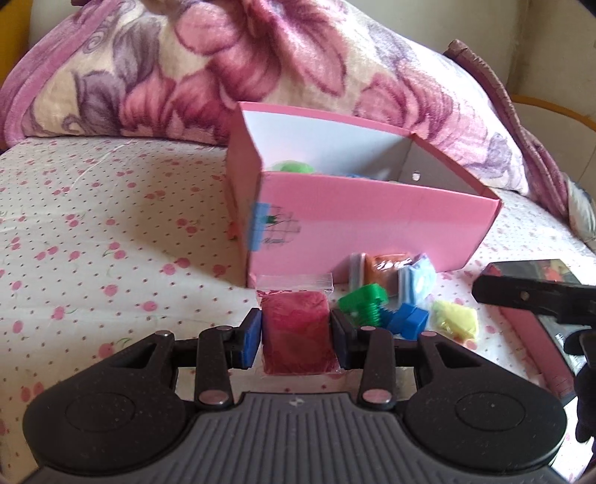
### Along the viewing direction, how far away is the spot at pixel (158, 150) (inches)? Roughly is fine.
16 inches.

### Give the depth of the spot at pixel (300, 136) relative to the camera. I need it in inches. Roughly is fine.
14 inches.

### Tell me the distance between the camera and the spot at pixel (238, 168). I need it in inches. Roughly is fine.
10 inches.

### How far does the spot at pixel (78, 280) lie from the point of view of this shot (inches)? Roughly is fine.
7 inches.

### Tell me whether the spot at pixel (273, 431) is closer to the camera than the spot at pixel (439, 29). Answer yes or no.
Yes.

